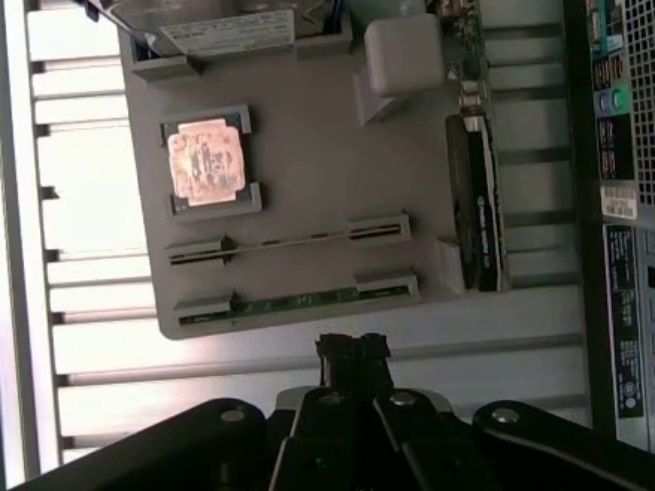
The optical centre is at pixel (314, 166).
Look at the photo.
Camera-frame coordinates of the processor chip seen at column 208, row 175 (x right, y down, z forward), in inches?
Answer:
(-2.5, 0.2, 13.8)
